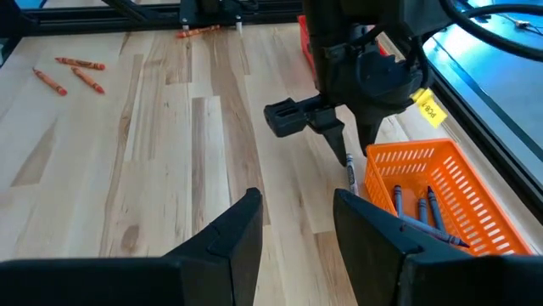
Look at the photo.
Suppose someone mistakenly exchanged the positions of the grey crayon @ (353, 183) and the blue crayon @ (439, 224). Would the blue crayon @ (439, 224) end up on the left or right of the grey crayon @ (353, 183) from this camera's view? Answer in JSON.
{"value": "left"}
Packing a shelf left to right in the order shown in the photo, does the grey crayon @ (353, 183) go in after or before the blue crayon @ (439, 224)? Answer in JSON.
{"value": "before"}
